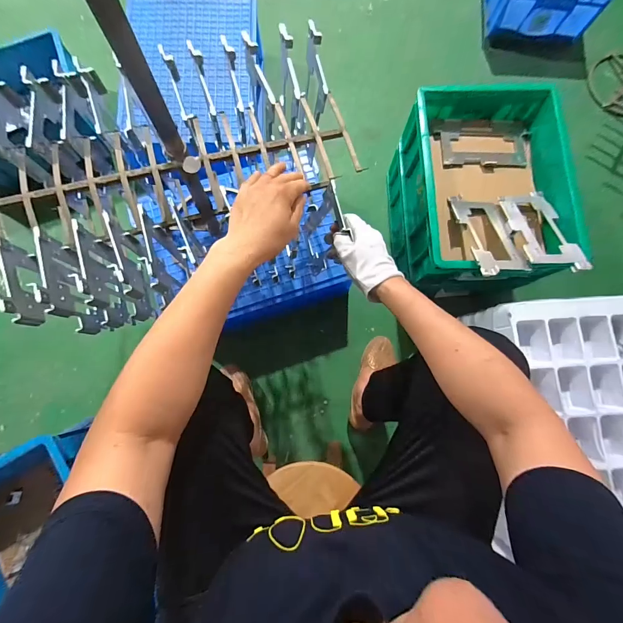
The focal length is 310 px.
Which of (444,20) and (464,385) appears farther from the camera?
(444,20)

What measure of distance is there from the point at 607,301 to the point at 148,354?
785mm

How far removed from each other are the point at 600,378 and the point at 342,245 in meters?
0.569

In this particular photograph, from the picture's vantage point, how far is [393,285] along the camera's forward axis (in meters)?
0.408

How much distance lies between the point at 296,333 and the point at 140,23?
0.925m

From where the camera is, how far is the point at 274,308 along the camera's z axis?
109.5 centimetres

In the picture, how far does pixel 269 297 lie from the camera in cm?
70.4

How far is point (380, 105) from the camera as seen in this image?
926 millimetres

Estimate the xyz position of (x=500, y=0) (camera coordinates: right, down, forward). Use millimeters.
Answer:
(525, -864, 871)

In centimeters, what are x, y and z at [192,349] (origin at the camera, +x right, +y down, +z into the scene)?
(-12.0, 3.9, 31.5)

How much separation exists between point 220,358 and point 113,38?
0.872 metres

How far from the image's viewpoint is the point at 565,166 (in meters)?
0.619

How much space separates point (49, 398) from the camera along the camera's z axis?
80.2 centimetres

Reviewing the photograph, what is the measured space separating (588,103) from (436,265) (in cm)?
77.3

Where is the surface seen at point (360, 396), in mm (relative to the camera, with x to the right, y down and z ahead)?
(114, 198, 728)

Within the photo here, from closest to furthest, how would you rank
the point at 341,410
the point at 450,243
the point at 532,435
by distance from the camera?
the point at 532,435 < the point at 450,243 < the point at 341,410

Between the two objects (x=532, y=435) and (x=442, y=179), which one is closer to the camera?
(x=532, y=435)

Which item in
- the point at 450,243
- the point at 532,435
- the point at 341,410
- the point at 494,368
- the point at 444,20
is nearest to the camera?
the point at 532,435

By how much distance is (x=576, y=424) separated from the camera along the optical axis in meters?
0.595

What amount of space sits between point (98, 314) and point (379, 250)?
47.5cm

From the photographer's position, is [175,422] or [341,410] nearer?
[175,422]

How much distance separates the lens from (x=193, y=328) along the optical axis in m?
0.312

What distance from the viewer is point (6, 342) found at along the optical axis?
80.4cm
